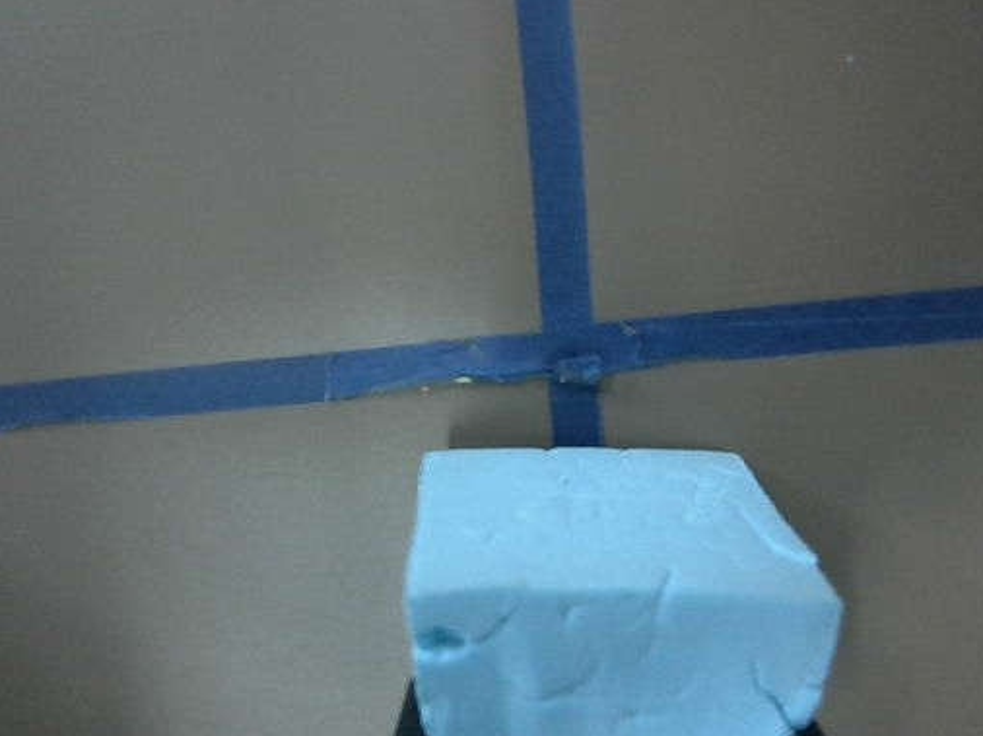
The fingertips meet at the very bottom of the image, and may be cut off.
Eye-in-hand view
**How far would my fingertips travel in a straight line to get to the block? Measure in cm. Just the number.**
4.1

